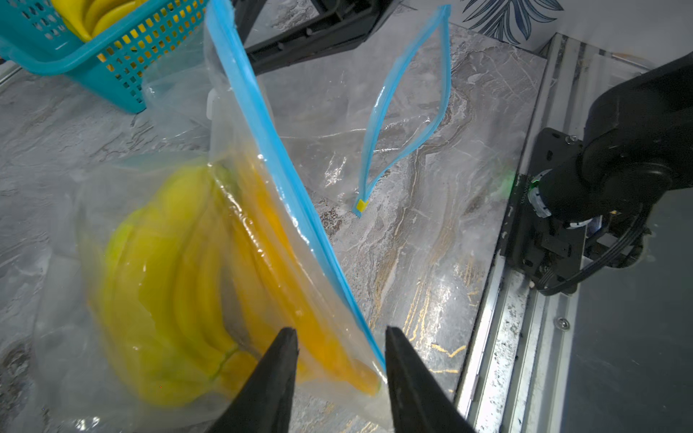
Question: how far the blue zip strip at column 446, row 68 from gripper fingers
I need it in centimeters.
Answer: approximately 39.8 centimeters

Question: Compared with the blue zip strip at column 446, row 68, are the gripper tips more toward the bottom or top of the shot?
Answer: bottom

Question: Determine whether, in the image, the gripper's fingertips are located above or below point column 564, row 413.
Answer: above

